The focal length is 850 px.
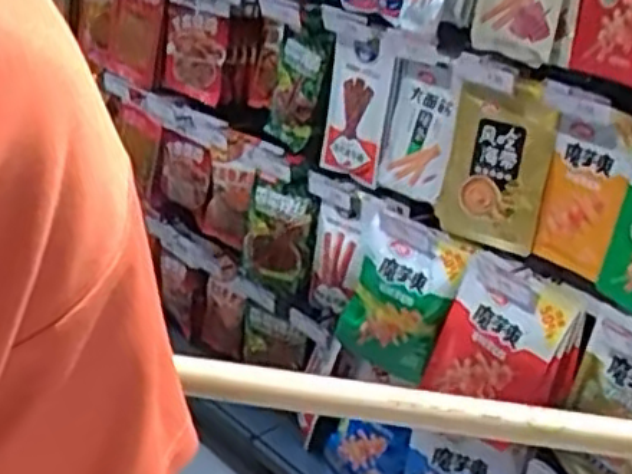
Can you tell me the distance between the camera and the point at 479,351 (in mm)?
1405

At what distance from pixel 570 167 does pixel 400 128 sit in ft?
1.073

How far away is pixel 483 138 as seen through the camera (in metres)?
1.357

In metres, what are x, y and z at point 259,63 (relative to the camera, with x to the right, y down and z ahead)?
(-0.113, -0.345, 1.704)

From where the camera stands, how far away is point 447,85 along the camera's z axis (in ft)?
4.566

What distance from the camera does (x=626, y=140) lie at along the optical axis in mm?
1182

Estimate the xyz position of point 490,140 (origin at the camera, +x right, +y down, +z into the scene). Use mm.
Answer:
(276, -154, 1343)

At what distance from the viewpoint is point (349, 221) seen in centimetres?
158.5

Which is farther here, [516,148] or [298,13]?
[298,13]

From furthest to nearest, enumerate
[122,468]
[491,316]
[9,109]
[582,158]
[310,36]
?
[310,36] → [491,316] → [582,158] → [122,468] → [9,109]

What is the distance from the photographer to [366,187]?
5.016 ft

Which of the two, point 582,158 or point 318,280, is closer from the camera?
point 582,158

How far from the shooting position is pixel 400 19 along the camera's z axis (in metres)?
1.367

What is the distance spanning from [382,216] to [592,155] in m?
0.405

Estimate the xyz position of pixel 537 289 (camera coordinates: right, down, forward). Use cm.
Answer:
(35.8, 8.5, 136.5)

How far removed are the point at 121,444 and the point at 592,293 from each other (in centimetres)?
119.1

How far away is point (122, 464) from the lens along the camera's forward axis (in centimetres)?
27.9

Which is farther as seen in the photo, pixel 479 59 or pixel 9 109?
pixel 479 59

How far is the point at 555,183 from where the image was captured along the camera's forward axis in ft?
4.208

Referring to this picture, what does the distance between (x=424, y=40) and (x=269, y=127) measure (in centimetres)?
47.8

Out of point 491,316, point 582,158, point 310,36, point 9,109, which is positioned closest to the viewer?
point 9,109

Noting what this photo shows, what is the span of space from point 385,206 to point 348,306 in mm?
229

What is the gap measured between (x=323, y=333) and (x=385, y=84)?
0.516 metres
